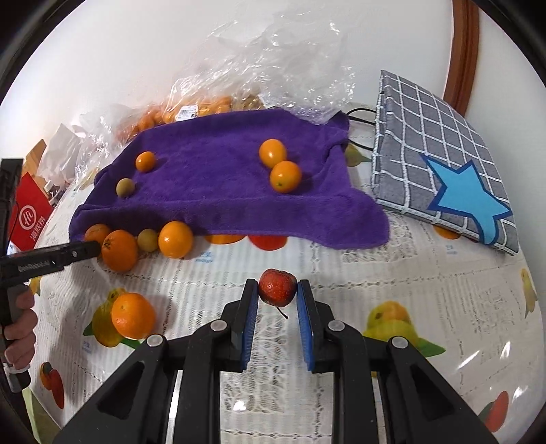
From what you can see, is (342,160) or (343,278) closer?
(343,278)

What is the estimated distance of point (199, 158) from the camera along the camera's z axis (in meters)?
0.272

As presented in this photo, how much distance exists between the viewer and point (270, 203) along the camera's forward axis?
0.167 meters

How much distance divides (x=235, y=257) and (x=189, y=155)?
19.2cm

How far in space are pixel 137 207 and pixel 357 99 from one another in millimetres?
499

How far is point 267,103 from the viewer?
32.2 centimetres

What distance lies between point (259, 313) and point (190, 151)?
25.7cm

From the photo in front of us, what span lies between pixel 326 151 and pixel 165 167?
22.3cm

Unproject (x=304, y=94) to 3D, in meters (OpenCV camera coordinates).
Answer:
(0.041, -0.207, 0.267)

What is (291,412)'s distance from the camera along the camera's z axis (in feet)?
0.335

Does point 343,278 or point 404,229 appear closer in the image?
point 343,278

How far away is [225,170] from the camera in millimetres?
246

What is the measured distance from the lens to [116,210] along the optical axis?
179mm

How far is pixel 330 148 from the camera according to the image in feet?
0.721

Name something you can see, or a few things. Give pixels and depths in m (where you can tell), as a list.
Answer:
- red bag [30,211]
- purple towel [222,184]: 0.232 m
- lone orange [132,316]: 0.123 m
- blue star [444,178]: 0.200 m
- small red fruit [277,285]: 0.107 m

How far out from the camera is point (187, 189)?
0.232 meters

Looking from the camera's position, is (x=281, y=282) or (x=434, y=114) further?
(x=434, y=114)

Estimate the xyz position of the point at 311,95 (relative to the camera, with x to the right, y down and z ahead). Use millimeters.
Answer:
(51, -200, 261)
